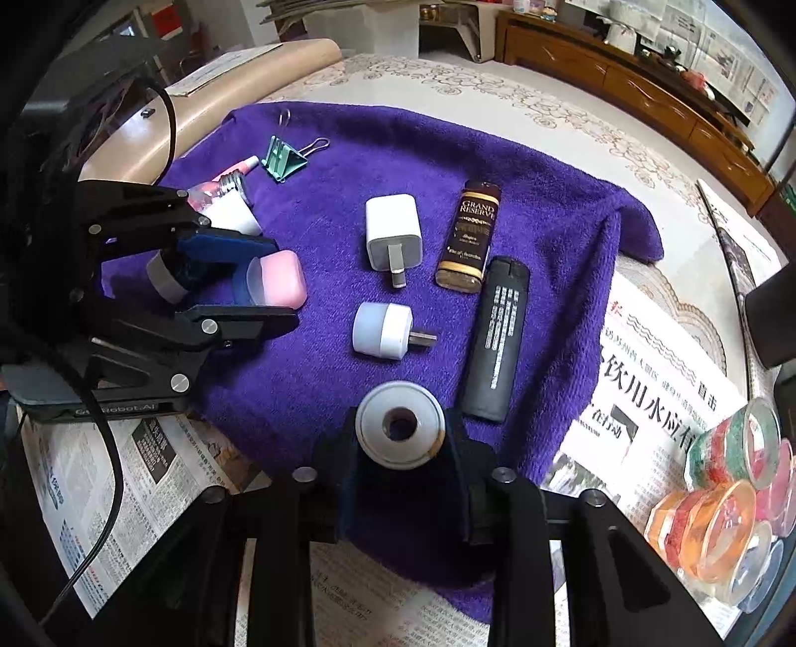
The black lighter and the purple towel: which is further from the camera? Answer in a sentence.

Given the black lighter and the purple towel, the farther one from the lens is the purple towel.

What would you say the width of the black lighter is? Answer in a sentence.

The width across the black lighter works out to 2.2 cm.

